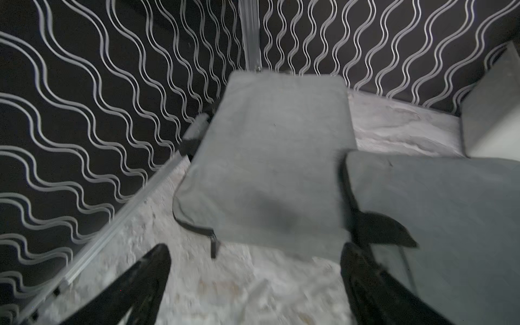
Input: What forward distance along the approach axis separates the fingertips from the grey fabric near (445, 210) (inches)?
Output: 4.1
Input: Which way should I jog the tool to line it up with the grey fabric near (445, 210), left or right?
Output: right
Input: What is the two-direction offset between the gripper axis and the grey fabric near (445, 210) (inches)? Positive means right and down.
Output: 8.9, 2.5
